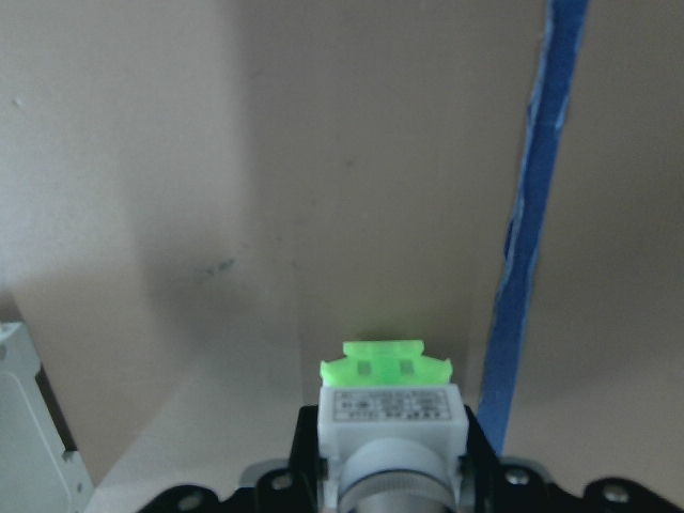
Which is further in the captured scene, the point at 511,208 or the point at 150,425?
the point at 150,425

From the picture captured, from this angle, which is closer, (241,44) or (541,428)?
(241,44)

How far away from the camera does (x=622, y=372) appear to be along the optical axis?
0.533ft

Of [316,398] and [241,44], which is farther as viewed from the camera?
[316,398]

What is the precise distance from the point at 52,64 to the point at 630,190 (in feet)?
0.502

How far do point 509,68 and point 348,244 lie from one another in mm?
61

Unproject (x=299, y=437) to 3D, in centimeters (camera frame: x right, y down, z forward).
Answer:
(-1.3, 5.0, 13.5)

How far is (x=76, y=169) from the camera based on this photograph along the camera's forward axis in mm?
131

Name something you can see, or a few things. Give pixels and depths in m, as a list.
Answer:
- button [390, 399]: 0.127 m

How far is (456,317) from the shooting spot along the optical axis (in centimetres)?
15.2

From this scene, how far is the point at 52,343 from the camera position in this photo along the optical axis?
15.5cm

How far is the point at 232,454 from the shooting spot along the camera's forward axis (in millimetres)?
176

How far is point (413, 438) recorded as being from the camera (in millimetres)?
120

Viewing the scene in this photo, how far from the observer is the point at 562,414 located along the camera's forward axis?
17.0 cm

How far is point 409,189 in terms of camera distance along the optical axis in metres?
0.134

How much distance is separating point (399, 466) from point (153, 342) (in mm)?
87

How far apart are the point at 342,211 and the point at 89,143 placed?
68 mm

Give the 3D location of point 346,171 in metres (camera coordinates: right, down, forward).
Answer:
(0.000, -0.022, 0.132)
